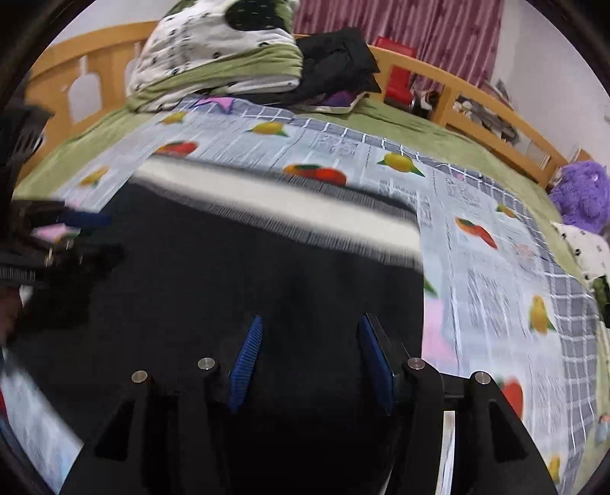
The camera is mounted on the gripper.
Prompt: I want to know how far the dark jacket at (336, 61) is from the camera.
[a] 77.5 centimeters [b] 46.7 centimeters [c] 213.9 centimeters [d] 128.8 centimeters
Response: b

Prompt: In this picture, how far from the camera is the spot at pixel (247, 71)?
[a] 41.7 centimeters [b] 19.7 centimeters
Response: a

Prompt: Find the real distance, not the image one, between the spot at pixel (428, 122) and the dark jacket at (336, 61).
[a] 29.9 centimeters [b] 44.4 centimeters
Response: b

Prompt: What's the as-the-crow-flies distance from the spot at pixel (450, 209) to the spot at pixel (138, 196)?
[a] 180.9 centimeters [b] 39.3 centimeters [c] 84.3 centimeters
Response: b

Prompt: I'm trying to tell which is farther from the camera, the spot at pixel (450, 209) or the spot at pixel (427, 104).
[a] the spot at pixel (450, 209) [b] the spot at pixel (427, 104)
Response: b

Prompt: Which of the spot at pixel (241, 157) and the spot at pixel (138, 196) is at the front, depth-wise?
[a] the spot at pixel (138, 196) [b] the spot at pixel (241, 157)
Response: a

